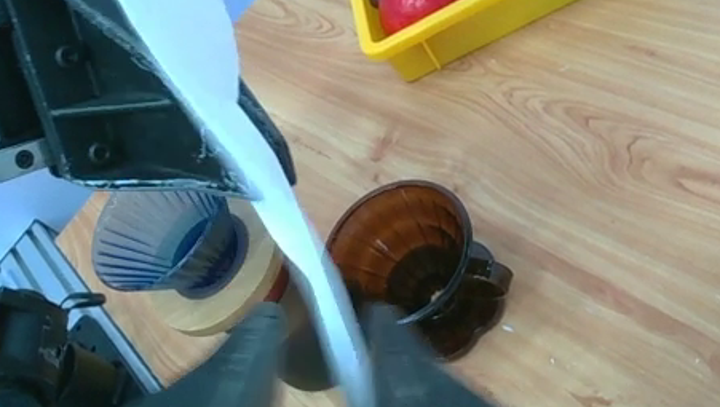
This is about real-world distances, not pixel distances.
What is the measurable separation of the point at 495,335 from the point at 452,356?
0.032m

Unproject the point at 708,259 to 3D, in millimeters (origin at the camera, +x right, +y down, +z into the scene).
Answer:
(212, 35, 425)

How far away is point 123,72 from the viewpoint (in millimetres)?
193

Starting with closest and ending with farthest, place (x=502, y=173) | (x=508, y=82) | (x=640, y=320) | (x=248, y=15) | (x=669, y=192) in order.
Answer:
(x=640, y=320) < (x=669, y=192) < (x=502, y=173) < (x=508, y=82) < (x=248, y=15)

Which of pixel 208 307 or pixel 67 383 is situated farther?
pixel 67 383

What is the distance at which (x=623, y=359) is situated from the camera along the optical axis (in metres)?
0.418

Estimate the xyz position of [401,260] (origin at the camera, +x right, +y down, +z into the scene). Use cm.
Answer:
(2.9, 4.2, 49.2)

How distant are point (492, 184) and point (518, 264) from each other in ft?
0.240

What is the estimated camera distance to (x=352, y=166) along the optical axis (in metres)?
0.610

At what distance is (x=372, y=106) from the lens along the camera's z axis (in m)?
0.637

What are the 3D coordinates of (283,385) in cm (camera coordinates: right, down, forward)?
(-6.0, 14.2, 52.5)

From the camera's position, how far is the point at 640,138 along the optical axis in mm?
489

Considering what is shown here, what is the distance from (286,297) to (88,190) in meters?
0.505

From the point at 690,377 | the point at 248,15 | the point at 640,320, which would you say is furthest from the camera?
the point at 248,15

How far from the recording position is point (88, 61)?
0.657 feet

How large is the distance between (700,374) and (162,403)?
384 millimetres

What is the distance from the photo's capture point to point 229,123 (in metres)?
0.155

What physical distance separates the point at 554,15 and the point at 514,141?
0.416 feet

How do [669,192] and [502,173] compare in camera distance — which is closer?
[669,192]

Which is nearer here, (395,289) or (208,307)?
(208,307)

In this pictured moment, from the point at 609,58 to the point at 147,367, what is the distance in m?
0.468

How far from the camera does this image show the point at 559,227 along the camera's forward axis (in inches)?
19.05

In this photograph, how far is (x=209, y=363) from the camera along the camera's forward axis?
4.04 inches
